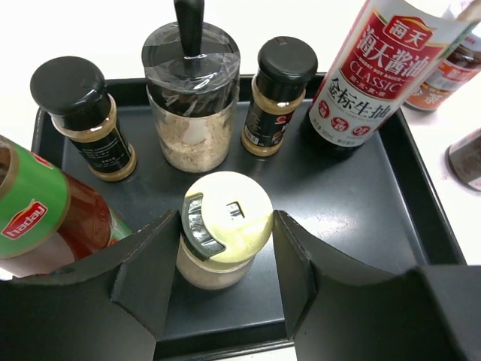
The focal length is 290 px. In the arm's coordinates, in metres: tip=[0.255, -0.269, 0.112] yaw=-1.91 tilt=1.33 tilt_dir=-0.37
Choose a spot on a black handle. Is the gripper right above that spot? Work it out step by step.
Black handle: pixel (191, 28)
Spot straight below the gripper: (225, 217)
Gap right in the image ≈ -0.024 m
Gap up in the image ≈ 0.095 m
Image right, in the arm's axes = (cos(yaw), sin(yaw)) = (cos(-1.91), sin(-1.91)) = (-0.333, -0.943)
Image up, in the arm's axes = (-sin(yaw), cos(yaw)) = (0.943, -0.333)
Move = gap right × image right + gap up × image up = -0.024 × (-0.333, -0.943) + 0.095 × (0.943, -0.333) = (0.098, -0.009) m
Goal = tip + move = (0.255, -0.269) + (0.098, -0.009) = (0.353, -0.278) m
Length of the move = √(0.098² + (-0.009)²) = 0.098 m
Lined up (within 0.02 m)? 0.098 ≥ 0.02, so no
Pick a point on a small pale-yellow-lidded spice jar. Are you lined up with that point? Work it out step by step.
Small pale-yellow-lidded spice jar: pixel (226, 218)
Spot straight below the gripper: (225, 217)
Gap right in the image ≈ -0.001 m
Gap up in the image ≈ -0.004 m
Image right, in the arm's axes = (cos(yaw), sin(yaw)) = (cos(-1.91), sin(-1.91)) = (-0.333, -0.943)
Image up, in the arm's axes = (-sin(yaw), cos(yaw)) = (0.943, -0.333)
Move = gap right × image right + gap up × image up = -0.001 × (-0.333, -0.943) + (-0.004) × (0.943, -0.333) = (-0.003, 0.002) m
Goal = tip + move = (0.255, -0.269) + (-0.003, 0.002) = (0.252, -0.267) m
Length of the move = √((-0.003)² + 0.002²) = 0.004 m
Lined up (within 0.02 m)? 0.004 < 0.02, so yes
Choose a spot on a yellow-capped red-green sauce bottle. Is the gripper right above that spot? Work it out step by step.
Yellow-capped red-green sauce bottle: pixel (45, 218)
Spot straight below the gripper: (225, 217)
Gap right in the image ≈ -0.070 m
Gap up in the image ≈ -0.014 m
Image right, in the arm's axes = (cos(yaw), sin(yaw)) = (cos(-1.91), sin(-1.91)) = (-0.333, -0.943)
Image up, in the arm's axes = (-sin(yaw), cos(yaw)) = (0.943, -0.333)
Move = gap right × image right + gap up × image up = -0.070 × (-0.333, -0.943) + (-0.014) × (0.943, -0.333) = (0.010, 0.071) m
Goal = tip + move = (0.255, -0.269) + (0.010, 0.071) = (0.265, -0.198) m
Length of the move = √(0.010² + 0.071²) = 0.072 m
Lined up (within 0.02 m)? 0.072 ≥ 0.02, so no
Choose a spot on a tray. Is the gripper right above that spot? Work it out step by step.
Tray: pixel (361, 218)
Spot straight below the gripper: (225, 217)
Gap right in the image ≈ 0.134 m
Gap up in the image ≈ 0.037 m
Image right, in the arm's axes = (cos(yaw), sin(yaw)) = (cos(-1.91), sin(-1.91)) = (-0.333, -0.943)
Image up, in the arm's axes = (-sin(yaw), cos(yaw)) = (0.943, -0.333)
Move = gap right × image right + gap up × image up = 0.134 × (-0.333, -0.943) + 0.037 × (0.943, -0.333) = (-0.010, -0.139) m
Goal = tip + move = (0.255, -0.269) + (-0.010, -0.139) = (0.245, -0.408) m
Length of the move = √((-0.010)² + (-0.139)²) = 0.139 m
Lined up (within 0.02 m)? 0.139 ≥ 0.02, so no
